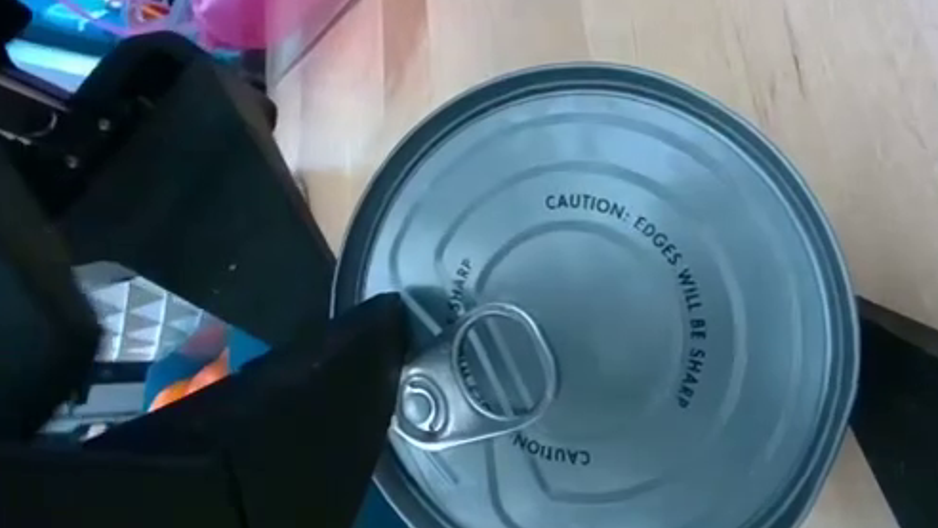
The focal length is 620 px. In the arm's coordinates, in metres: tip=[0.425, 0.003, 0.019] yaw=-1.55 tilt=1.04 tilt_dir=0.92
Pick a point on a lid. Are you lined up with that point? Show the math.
Lid: at (595, 315)
Spot straight below the gripper: (601, 321)
Gap right in the picture: about 0.012 m
Gap up in the picture: about 0.000 m
Picture right, in the arm's axes = (cos(yaw), sin(yaw)) = (cos(-1.55), sin(-1.55)) = (0.021, -1.000)
Picture up, in the arm's axes = (-sin(yaw), cos(yaw)) = (1.000, 0.021)
Move = gap right * picture right + gap up * picture up = 0.012 * (0.021, -1.000) + 0.000 * (1.000, 0.021) = (0.000, -0.012) m
New position = tip + move = (0.425, 0.003) + (0.000, -0.012) = (0.425, -0.009) m
Length of the move = sqrt(0.000^2 + (-0.012)^2) = 0.012 m
Lined up (within 0.02 m)? 0.012 < 0.02, so yes
